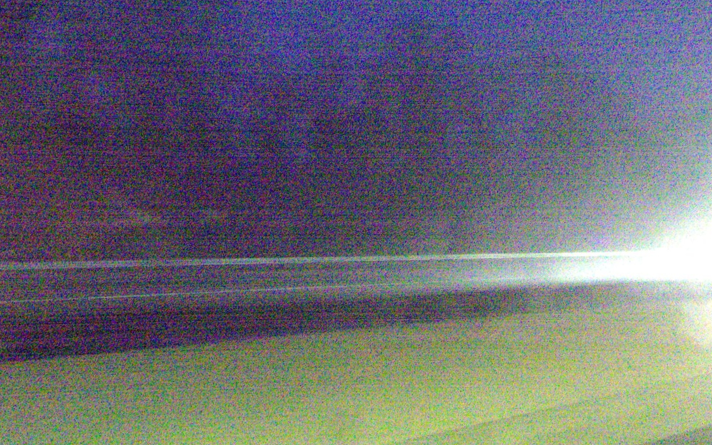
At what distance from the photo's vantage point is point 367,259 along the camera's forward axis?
112 feet

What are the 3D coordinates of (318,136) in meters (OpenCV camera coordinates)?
(-3.52, -8.06, 51.87)

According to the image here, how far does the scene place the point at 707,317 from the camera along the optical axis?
421 centimetres

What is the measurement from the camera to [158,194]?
35.5m

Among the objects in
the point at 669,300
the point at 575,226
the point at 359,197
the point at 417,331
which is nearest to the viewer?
the point at 417,331

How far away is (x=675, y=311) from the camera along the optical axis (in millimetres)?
4067

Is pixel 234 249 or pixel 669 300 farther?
pixel 234 249

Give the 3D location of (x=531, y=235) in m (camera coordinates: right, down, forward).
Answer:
(16.05, 1.12, 46.85)

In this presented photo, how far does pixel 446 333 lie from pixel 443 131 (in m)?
40.5

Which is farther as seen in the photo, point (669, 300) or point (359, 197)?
point (359, 197)

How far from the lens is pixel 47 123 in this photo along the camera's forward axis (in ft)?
106

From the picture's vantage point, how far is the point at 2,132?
28.9 meters

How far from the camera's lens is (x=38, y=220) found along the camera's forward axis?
3143 centimetres

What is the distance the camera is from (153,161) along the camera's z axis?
34138 mm

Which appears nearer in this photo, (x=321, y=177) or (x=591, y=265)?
(x=591, y=265)

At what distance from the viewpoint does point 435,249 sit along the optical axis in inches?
1595

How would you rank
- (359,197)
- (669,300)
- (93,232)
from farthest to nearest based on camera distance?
(359,197) > (93,232) > (669,300)

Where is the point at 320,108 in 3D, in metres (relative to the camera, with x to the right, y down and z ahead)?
(-3.57, -11.24, 55.05)

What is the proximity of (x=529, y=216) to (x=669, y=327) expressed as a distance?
47494mm

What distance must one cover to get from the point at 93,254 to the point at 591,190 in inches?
1744

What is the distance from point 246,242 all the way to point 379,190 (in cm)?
1498

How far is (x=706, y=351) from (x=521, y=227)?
45235 millimetres

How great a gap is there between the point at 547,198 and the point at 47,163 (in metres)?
38.3
